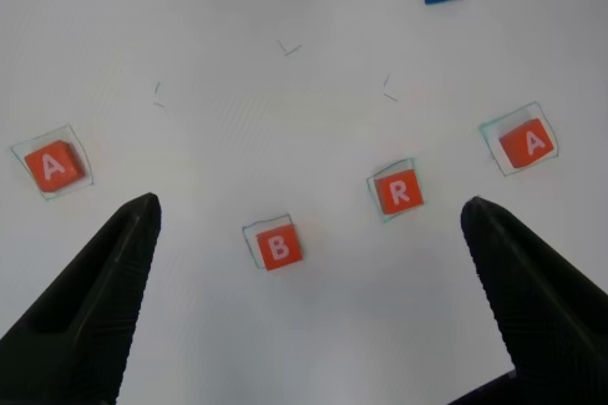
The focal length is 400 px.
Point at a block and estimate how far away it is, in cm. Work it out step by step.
Location: (52, 163)
Endpoints: (34, 176), (75, 156)
Apparent size = √((75 − 34)² + (176 − 156)²) = 46 px
True size ≈ 3.3 cm
Depth = focal length × true size ÷ apparent size = 400 × 3.3 ÷ 46 = 28.7 cm
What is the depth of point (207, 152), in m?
0.32
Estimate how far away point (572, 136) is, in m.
0.34
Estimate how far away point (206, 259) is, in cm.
32.4
